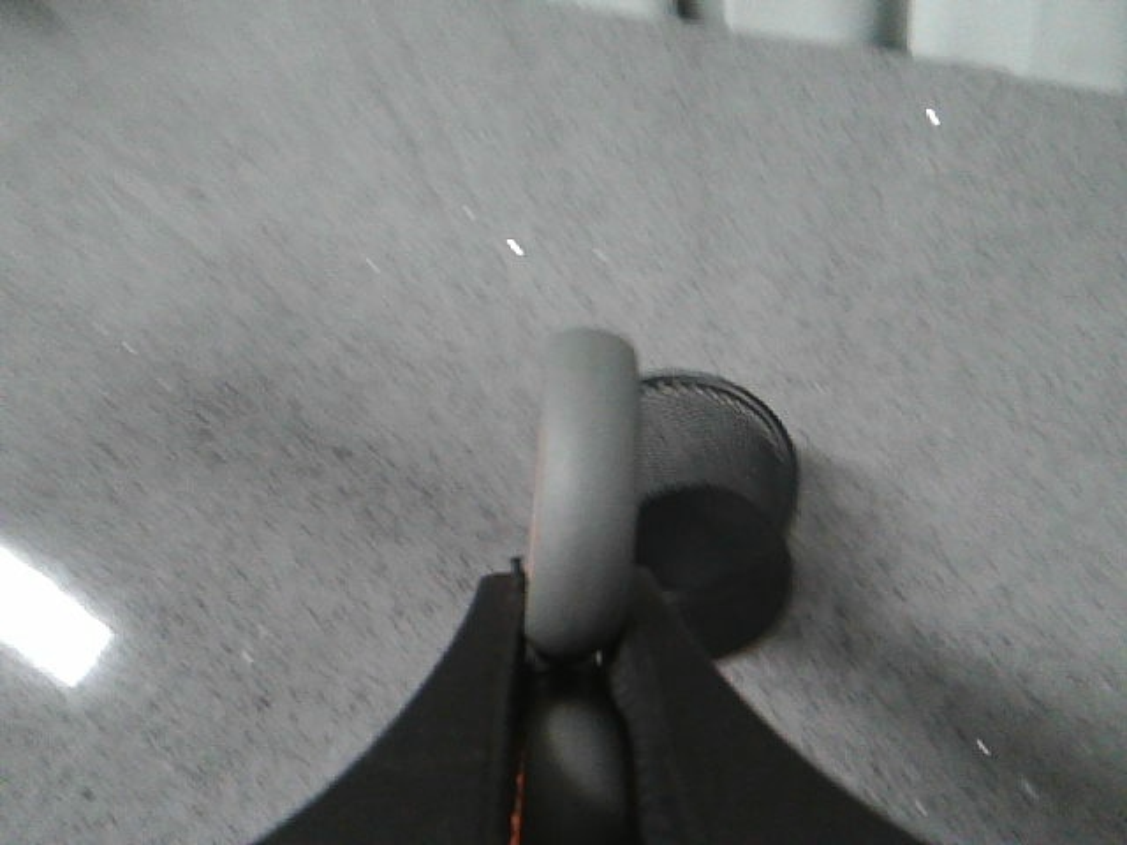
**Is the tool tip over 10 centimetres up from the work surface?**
Yep

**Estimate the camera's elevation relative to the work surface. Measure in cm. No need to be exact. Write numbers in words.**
Thirty-six centimetres

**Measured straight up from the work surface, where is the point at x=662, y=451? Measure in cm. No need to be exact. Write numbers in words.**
Five centimetres

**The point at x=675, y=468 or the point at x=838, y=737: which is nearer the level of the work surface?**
The point at x=838, y=737

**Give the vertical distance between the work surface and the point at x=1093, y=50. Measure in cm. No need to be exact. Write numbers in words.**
Two centimetres

